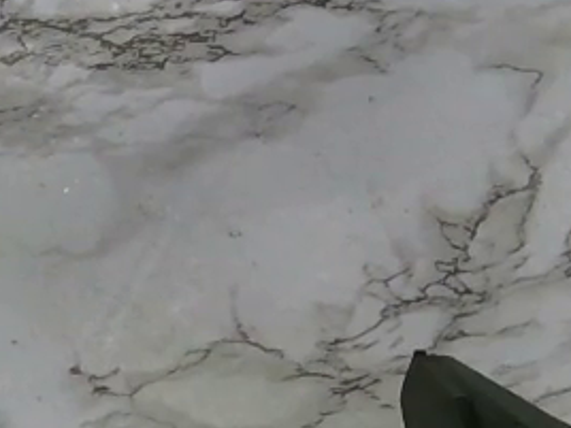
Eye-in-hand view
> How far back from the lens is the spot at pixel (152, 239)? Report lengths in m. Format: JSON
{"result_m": 0.243}
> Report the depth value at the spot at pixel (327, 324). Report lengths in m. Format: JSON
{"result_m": 0.252}
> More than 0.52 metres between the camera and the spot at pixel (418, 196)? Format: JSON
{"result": false}
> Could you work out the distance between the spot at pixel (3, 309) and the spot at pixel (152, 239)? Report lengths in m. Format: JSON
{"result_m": 0.052}
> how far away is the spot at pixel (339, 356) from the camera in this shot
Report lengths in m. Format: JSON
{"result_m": 0.255}
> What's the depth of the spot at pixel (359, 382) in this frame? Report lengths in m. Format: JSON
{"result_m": 0.258}
